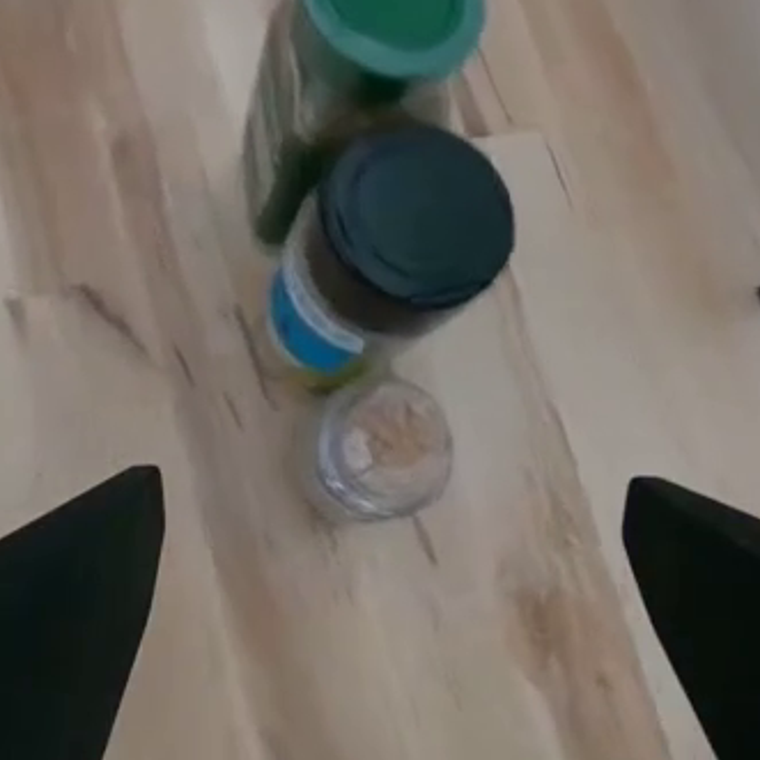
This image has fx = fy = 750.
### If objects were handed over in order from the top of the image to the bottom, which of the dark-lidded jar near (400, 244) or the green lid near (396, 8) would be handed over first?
the green lid

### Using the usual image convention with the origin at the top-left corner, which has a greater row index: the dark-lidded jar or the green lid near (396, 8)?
the dark-lidded jar

